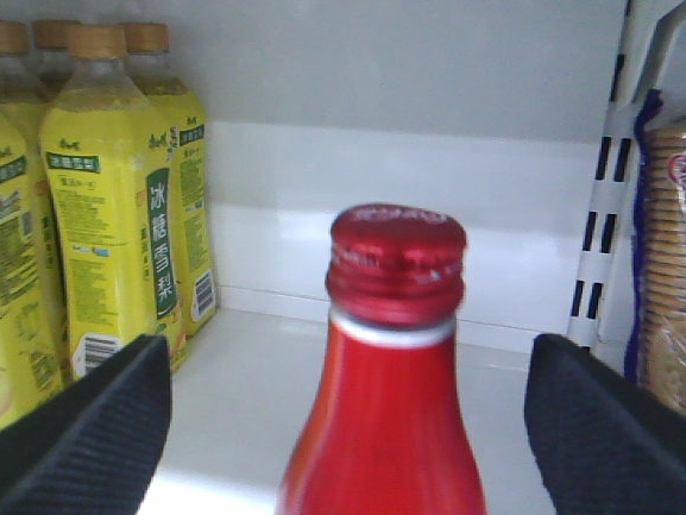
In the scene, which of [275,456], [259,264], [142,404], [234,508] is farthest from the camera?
[259,264]

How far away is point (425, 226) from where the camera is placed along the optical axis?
4.31 inches

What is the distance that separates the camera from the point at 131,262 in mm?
336

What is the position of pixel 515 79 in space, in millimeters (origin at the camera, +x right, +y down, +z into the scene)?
(110, -114, 370)

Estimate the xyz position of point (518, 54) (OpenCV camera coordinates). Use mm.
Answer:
(111, -128, 365)

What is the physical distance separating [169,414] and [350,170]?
311mm

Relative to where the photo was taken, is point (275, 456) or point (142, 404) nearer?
point (142, 404)

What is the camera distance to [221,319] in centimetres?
47.2

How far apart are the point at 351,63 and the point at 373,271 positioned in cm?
31.8

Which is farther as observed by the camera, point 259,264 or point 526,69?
point 259,264

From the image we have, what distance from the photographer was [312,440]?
13.1 cm

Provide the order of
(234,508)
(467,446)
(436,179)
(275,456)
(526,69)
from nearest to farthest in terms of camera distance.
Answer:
(467,446)
(234,508)
(275,456)
(526,69)
(436,179)

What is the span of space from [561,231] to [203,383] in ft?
0.849

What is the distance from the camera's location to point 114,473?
9.7 cm

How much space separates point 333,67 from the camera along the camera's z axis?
0.398 meters

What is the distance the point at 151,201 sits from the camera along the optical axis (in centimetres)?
34.8

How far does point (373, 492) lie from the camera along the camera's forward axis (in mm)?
122

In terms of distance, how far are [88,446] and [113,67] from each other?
0.282m

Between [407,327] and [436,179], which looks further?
[436,179]

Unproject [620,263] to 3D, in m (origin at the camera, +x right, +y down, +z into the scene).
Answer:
(0.179, 0.004, 0.381)

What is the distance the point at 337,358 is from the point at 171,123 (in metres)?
0.299

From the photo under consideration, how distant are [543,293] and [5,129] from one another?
1.120 feet

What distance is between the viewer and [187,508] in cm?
30.0
